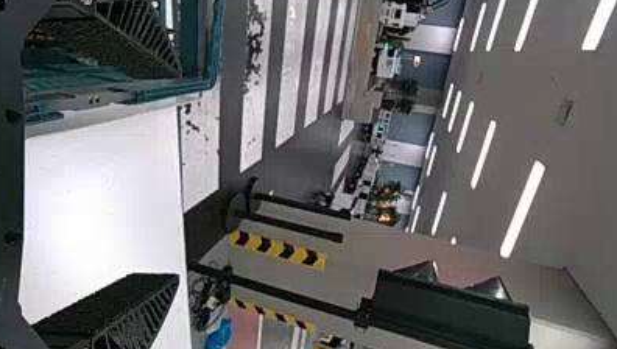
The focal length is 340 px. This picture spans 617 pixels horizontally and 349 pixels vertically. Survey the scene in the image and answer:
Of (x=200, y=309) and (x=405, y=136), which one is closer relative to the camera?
(x=200, y=309)

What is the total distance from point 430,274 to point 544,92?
3482mm

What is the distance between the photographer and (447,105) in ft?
38.29

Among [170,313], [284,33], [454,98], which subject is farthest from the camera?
[454,98]

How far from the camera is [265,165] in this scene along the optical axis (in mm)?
3196

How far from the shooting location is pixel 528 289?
8.121 feet

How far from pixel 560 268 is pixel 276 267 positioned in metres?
2.36

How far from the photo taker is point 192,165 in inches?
78.78

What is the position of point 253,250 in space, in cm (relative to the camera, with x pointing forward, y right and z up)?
(266.6, -43.8, -59.8)

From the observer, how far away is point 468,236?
5.88 metres

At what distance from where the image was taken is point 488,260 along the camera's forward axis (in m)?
2.77

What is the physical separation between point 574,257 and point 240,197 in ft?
9.00

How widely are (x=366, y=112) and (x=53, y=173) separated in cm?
655.0

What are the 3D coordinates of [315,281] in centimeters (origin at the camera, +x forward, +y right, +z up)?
(262.6, 5.4, -83.2)

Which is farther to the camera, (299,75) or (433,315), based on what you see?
(299,75)

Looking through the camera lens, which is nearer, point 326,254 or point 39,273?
point 39,273

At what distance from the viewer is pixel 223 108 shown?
220.2cm

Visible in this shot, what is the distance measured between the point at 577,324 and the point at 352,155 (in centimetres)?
783.7

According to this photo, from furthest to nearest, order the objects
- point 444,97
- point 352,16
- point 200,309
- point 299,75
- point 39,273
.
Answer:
point 444,97, point 352,16, point 299,75, point 200,309, point 39,273

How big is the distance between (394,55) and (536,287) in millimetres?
7356

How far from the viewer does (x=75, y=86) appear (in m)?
0.24

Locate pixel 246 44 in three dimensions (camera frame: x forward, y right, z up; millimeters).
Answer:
(2318, -423, 896)

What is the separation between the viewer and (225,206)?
2.53 meters
